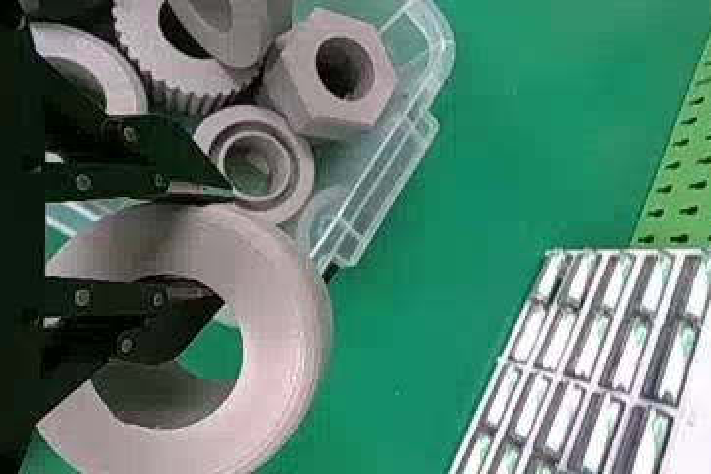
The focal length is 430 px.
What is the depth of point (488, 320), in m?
0.53
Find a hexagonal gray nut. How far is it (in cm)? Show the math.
Location: (328, 44)
Edges: (284, 50), (385, 107)
Apparent span = sqrt((385 - 284)^2 + (107 - 50)^2) = 116 px
Physical span: about 8.7 cm
Distance from the camera = focal length * physical span / apparent span = 430 * 8.7 / 116 = 32.2 cm
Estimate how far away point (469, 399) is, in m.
0.51
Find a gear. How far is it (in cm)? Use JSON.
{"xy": [192, 83], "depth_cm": 31.8}
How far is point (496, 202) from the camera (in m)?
0.55
